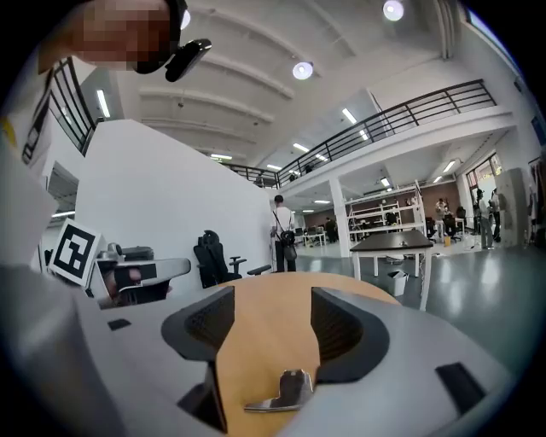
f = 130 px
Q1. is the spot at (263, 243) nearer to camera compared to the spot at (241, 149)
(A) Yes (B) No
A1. (A) Yes

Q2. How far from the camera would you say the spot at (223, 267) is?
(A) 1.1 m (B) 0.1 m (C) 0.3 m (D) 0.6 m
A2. (A) 1.1 m

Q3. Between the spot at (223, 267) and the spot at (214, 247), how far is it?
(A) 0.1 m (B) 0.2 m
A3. (B) 0.2 m

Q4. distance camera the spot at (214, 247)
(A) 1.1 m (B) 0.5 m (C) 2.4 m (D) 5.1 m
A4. (A) 1.1 m

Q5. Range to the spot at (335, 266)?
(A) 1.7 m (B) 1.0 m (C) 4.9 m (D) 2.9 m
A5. (D) 2.9 m

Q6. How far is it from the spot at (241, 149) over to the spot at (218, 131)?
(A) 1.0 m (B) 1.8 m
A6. (B) 1.8 m

